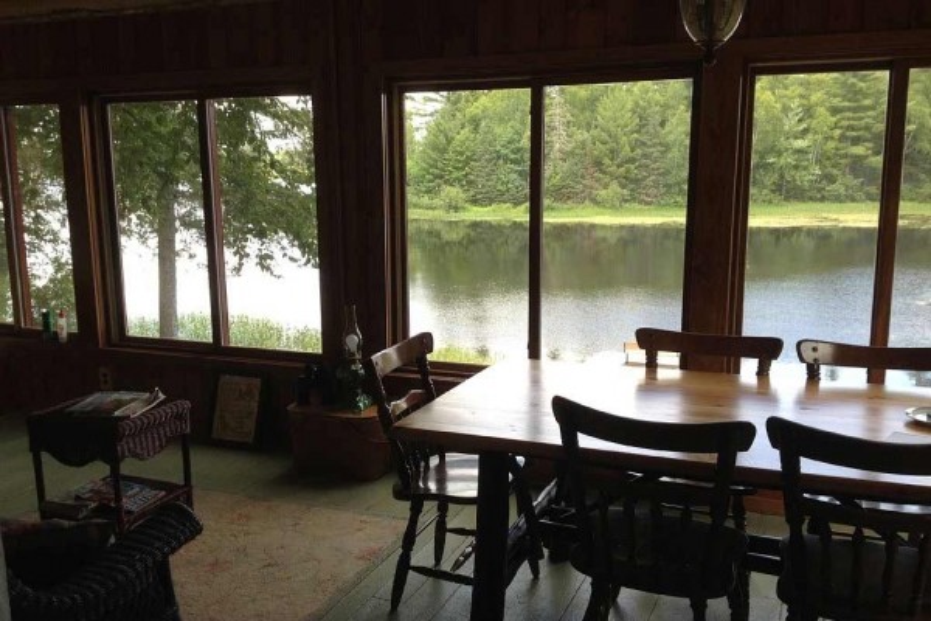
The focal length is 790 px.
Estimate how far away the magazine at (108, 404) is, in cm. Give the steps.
Edges: (64, 408), (159, 403)
Physical size ≈ 37.8 cm
Size in the image = √((159 - 64)² + (408 - 403)²) = 95 px
Depth = focal length · physical size / size in the image = 790 · 37.8 / 95 = 314.3 cm
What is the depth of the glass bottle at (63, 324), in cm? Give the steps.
Edges: (62, 309), (62, 342)
Physical size ≈ 20.5 cm
Size in the image = 342 - 309 = 33 px
Depth = focal length · physical size / size in the image = 790 · 20.5 / 33 = 490.8 cm
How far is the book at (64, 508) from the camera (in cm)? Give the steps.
Edges: (39, 508), (93, 510)
Physical size ≈ 20.3 cm
Size in the image = √((93 - 39)² + (510 - 508)²) = 54 px
Depth = focal length · physical size / size in the image = 790 · 20.3 / 54 = 297.0 cm
